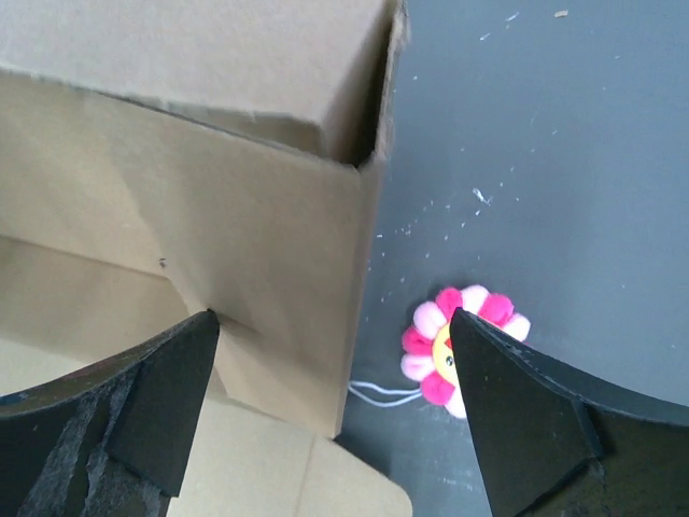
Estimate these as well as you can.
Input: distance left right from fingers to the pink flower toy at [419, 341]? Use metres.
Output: 0.045 to the right
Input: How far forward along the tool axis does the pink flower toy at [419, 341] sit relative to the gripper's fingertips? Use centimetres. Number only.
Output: 3.7
